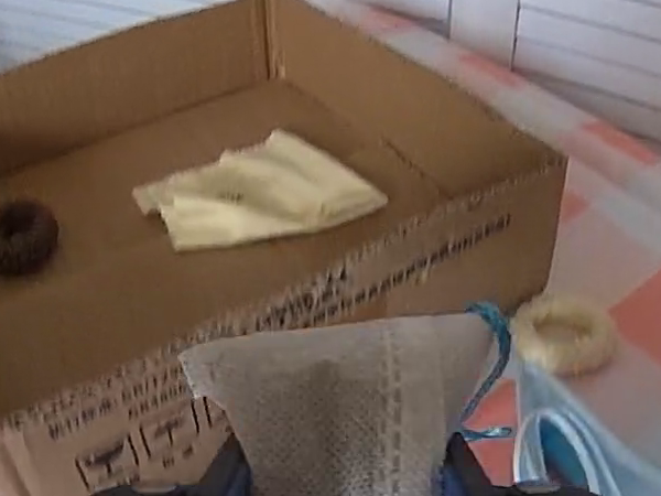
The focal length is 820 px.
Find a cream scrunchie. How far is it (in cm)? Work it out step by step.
Pixel: (569, 337)
Edges: (517, 311), (612, 358)
Apparent size = sqrt((612 - 517)^2 + (358 - 311)^2) = 106 px
Physical size ≈ 4.6 cm
Depth = focal length * physical size / apparent size = 820 * 4.6 / 106 = 35.6 cm
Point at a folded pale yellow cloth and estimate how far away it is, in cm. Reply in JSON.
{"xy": [260, 205], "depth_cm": 39.7}
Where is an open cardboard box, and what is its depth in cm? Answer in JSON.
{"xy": [359, 277], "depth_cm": 28.4}
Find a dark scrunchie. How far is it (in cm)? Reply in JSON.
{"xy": [18, 235], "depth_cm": 38.3}
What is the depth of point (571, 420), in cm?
26.4
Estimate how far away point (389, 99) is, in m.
0.425
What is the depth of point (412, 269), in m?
0.300
